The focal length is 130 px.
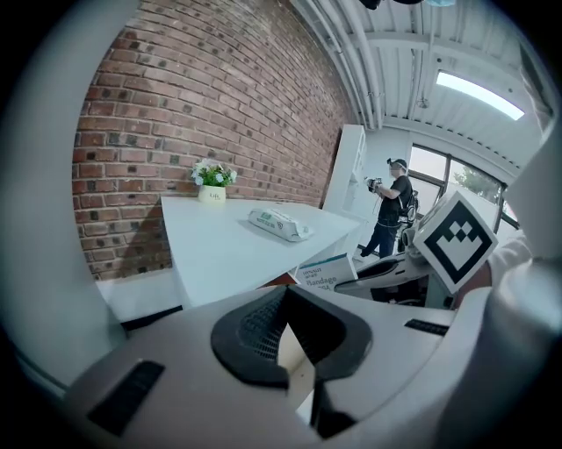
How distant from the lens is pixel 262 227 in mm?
395

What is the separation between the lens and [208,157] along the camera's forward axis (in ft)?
1.861

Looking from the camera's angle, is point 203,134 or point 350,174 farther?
point 350,174

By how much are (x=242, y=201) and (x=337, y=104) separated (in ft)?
5.781

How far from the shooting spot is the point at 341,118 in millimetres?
1478

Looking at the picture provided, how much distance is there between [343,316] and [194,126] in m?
0.761

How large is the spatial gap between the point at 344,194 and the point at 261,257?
1.656 meters

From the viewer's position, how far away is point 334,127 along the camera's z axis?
4.612 feet

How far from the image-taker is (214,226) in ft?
1.105

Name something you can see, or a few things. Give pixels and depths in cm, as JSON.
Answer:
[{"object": "box", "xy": [327, 270], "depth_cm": 18.6}]

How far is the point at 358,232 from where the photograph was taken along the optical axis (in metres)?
1.560

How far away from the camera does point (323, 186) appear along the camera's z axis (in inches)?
67.60

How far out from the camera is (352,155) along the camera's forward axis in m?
1.470

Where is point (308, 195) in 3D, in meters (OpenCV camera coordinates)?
(0.296, -0.311, 1.483)

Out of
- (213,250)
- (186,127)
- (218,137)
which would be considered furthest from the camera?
(218,137)

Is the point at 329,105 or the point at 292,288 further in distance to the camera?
the point at 329,105

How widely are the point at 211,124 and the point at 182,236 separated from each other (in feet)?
1.914

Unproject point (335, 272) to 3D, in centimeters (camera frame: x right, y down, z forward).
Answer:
(7.6, 7.2, 17.9)
